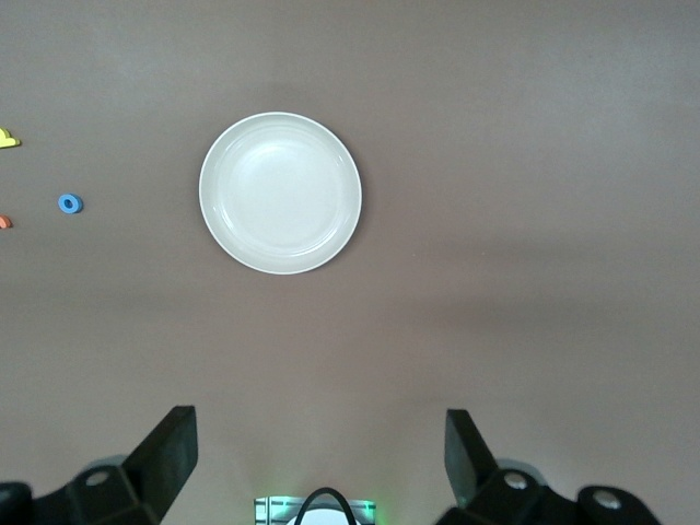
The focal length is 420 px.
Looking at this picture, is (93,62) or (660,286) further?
(660,286)

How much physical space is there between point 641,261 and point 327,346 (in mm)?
446

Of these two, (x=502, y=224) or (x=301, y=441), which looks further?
(x=301, y=441)

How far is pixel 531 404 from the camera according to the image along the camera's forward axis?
2.070ft

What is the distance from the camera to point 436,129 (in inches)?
20.46

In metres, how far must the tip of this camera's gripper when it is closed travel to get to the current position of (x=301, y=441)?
0.531

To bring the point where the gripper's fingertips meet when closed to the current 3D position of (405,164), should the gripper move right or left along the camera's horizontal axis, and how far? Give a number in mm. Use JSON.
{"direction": "right", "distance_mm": 77}

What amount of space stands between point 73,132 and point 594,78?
638mm

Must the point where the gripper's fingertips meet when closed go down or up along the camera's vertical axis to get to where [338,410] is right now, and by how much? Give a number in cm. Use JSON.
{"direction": "down", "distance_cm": 15.9}

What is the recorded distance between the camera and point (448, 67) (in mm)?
500

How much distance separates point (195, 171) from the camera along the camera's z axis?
531mm

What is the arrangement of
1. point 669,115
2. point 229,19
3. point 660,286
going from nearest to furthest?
point 229,19 < point 669,115 < point 660,286

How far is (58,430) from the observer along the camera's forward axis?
0.637m

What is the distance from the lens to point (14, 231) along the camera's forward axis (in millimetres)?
550

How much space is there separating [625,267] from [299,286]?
44.5cm

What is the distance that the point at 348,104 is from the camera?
1.675 feet

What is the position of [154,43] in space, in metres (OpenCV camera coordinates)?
(-0.231, -0.258, 0.490)

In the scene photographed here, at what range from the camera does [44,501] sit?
0.104 metres

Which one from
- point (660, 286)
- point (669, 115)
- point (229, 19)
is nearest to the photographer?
point (229, 19)

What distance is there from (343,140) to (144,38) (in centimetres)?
25.8

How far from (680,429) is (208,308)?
0.734 meters

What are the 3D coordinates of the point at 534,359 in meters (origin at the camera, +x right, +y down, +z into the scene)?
(0.263, 0.138, 0.610)

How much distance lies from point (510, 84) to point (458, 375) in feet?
1.299

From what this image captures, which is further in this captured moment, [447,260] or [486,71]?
[447,260]

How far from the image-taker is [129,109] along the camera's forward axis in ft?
1.673

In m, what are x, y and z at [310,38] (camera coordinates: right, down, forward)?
(-0.050, -0.262, 0.490)

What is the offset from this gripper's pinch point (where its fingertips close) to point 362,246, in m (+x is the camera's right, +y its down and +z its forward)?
(0.024, -0.083, 0.397)
